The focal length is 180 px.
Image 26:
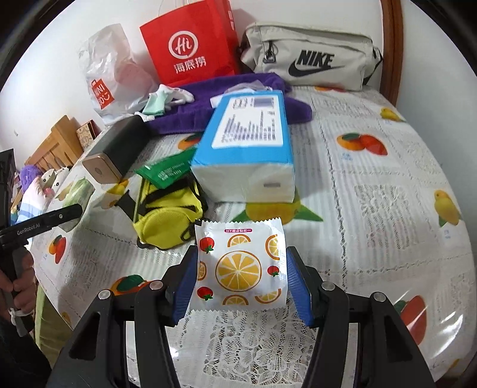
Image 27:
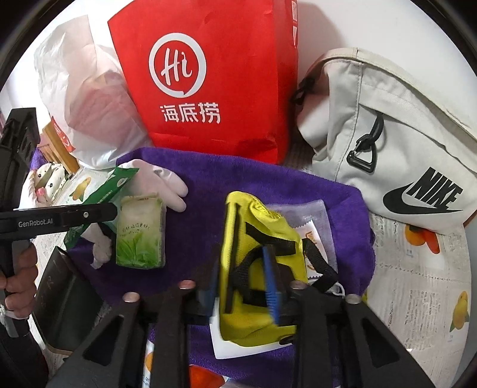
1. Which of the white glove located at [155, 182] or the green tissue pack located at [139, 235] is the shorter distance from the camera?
The green tissue pack sits closer.
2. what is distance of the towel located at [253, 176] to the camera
Roughly 21.9 centimetres.
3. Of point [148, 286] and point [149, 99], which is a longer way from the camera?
Point [149, 99] is further away.
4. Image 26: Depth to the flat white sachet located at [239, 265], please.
The camera is 10.8 centimetres from the flat white sachet located at [239, 265].
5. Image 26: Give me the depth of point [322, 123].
Maybe 25.7 centimetres.
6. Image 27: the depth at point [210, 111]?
Roughly 19.1 centimetres.
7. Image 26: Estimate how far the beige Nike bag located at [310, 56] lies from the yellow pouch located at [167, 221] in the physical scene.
44.3 centimetres or so.
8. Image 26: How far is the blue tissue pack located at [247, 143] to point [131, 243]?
Roughly 16.8 centimetres.
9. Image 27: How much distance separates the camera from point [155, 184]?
20.4 centimetres or so.
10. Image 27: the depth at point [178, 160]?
About 24.5 centimetres from the camera.
